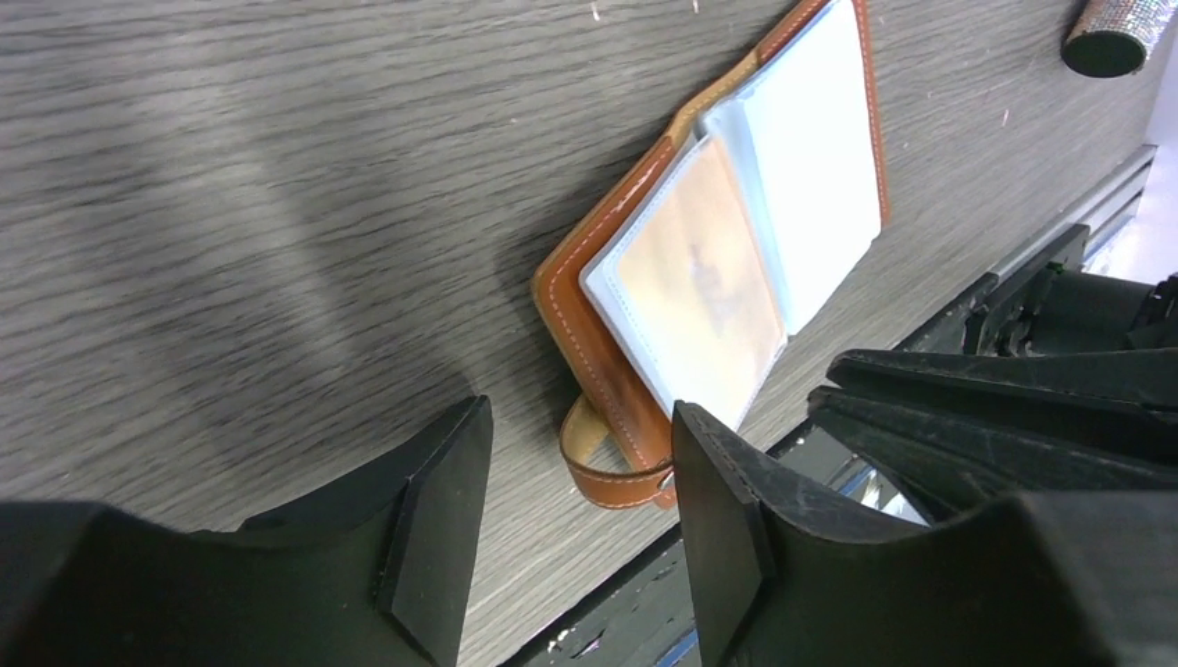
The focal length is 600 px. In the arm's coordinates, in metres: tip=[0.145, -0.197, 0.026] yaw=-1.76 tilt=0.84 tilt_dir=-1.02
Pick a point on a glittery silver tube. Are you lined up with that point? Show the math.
Glittery silver tube: at (1114, 38)
Spot straight below the gripper: (536, 386)
Offset right in the picture ≈ 0.358 m
Offset up in the picture ≈ 0.111 m
Picture right, in the arm's axes = (cos(yaw), sin(yaw)) = (cos(-1.76), sin(-1.76)) = (-0.188, -0.982)
Picture up, in the arm's axes = (-sin(yaw), cos(yaw)) = (0.982, -0.188)
Move = offset right × picture right + offset up × picture up = 0.358 × (-0.188, -0.982) + 0.111 × (0.982, -0.188) = (0.042, -0.372) m
Goal = tip + move = (0.145, -0.197) + (0.042, -0.372) = (0.187, -0.569) m
Distance to move = √(0.042² + (-0.372)²) = 0.374 m
Lined up (within 0.02 m)? 0.374 ≥ 0.02, so no
